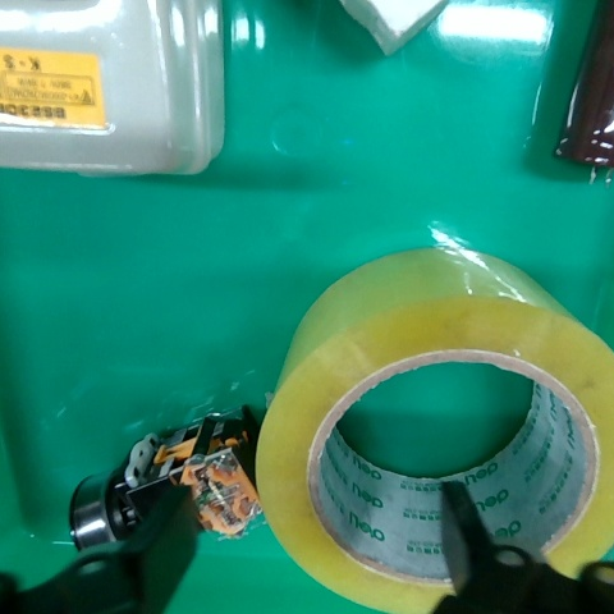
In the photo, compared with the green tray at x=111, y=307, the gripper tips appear lower.
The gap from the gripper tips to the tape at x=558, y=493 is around 3.0 in.
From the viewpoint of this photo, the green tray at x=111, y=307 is 6.7 in away.
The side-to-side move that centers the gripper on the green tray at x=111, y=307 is 2.8 in left.
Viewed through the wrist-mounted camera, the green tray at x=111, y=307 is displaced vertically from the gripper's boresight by 2.5 in up.
